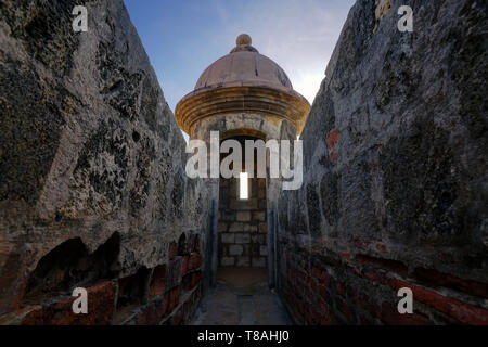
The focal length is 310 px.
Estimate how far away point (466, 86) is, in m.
1.149
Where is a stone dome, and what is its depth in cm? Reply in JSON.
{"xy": [242, 92], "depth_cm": 401.0}
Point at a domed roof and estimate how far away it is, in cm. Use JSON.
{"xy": [243, 68], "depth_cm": 441.7}
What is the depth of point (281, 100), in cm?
409.9
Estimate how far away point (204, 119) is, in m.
4.251
